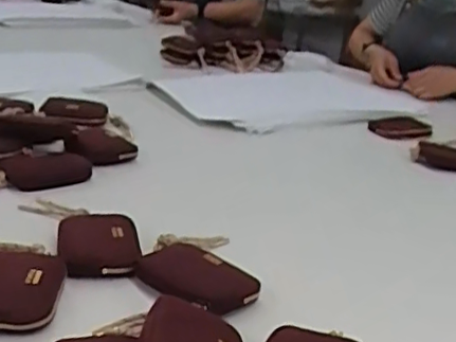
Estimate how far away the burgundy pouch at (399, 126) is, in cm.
119.2
